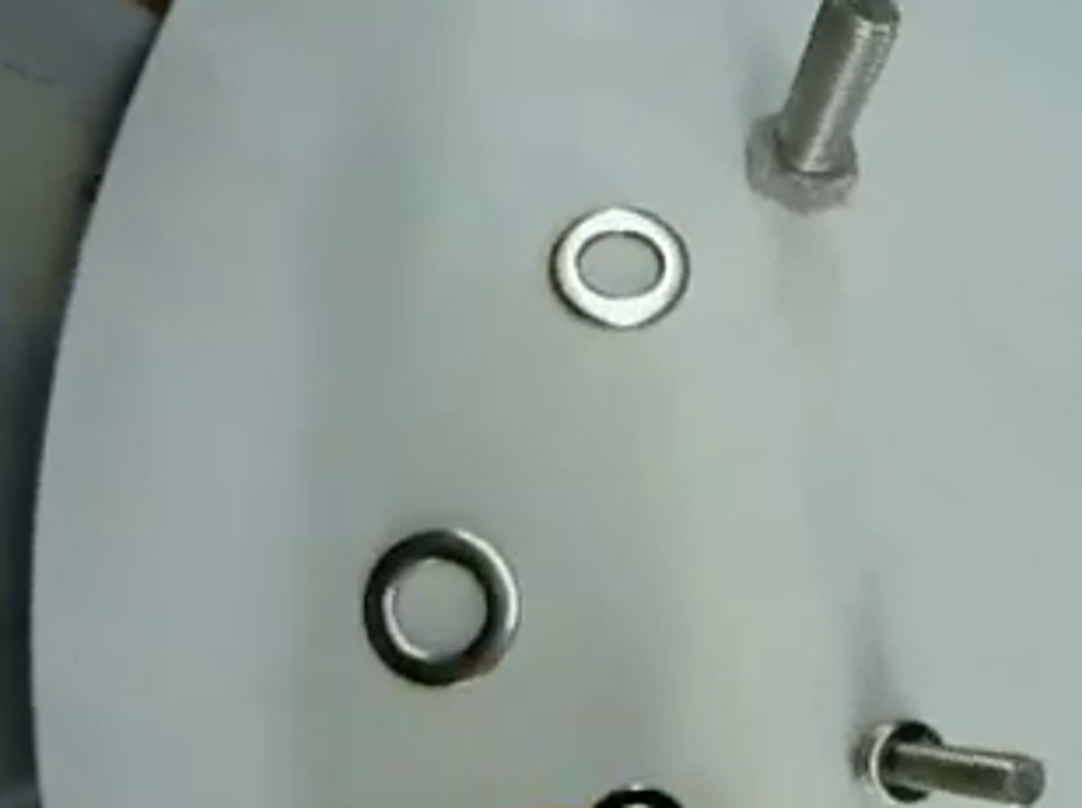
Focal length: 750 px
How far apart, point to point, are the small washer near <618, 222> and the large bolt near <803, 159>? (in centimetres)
Just about 5.4 cm.
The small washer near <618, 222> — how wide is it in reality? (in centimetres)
Somewhere near 3.5 cm.
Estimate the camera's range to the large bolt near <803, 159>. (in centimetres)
Close to 18.1 cm.
